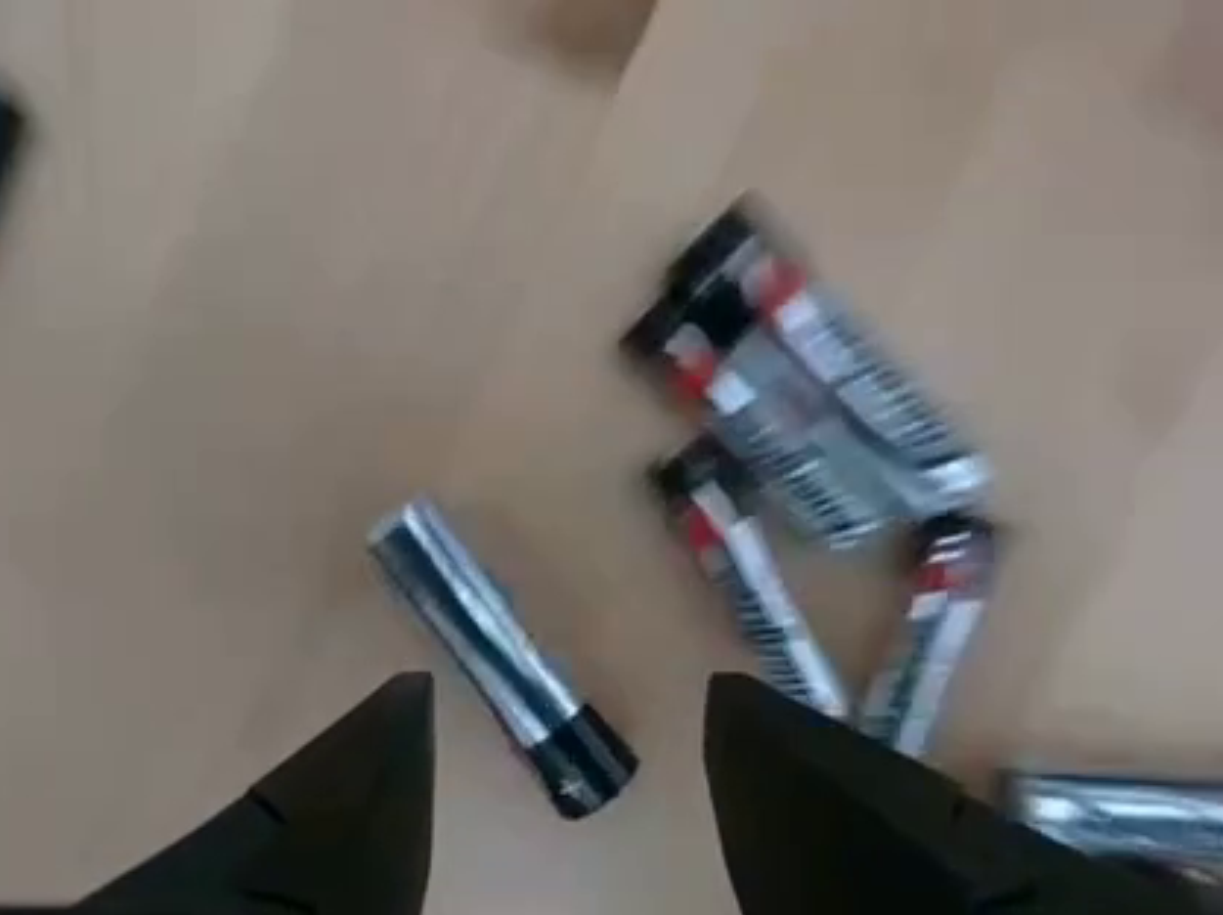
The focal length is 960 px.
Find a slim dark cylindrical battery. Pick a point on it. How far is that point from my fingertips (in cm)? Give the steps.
Where the fingertips would meet: at (575, 694), depth ≈ 10.9 cm
Slim dark cylindrical battery: at (567, 737), depth ≈ 13.6 cm
Ahead = object depth − fingertip depth = 13.6 − 10.9 = 2.7 cm
Right of the fingertips ≈ 0.2 cm
Down from the fingertips ≈ 1.1 cm
Total distance = √(ahead² + right² + down²) = √(2.7² + 0.2² + 1.1²) = 2.9 cm
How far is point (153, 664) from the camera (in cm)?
14.6
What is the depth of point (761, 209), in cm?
13.9
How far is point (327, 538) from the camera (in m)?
0.144
